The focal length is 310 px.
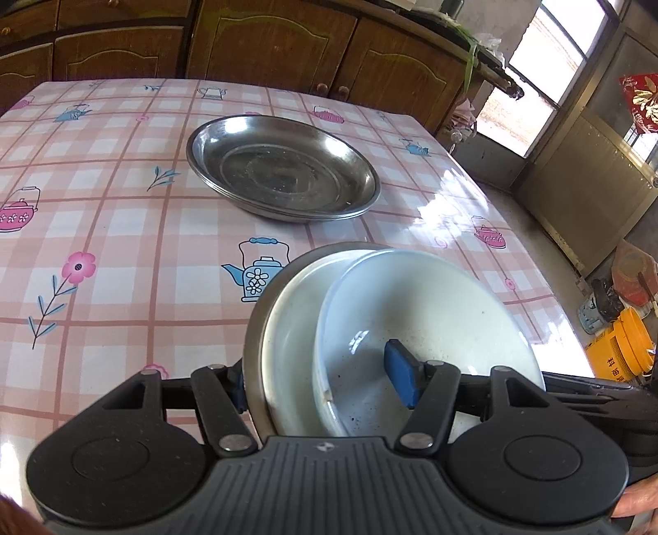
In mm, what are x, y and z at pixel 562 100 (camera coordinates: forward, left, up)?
(1416, -1682, 1289)

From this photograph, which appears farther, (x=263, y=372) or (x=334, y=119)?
(x=334, y=119)

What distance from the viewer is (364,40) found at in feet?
1.910

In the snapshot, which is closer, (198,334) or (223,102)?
(198,334)

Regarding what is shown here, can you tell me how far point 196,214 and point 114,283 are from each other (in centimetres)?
9.8

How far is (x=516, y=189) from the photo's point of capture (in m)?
1.995

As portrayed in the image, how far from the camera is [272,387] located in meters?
0.091

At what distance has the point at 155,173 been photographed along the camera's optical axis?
266mm

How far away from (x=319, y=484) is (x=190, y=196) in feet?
0.901

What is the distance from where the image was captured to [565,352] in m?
0.312

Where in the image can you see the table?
[103, 214]

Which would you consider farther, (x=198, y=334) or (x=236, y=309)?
(x=236, y=309)

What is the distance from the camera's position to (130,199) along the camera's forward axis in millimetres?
235

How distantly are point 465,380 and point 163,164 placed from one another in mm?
328

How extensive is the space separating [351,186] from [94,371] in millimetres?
306

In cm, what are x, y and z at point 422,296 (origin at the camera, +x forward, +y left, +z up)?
(16.4, -5.2, -0.8)

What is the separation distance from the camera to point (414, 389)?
0.350ft

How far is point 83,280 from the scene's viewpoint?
0.176 metres
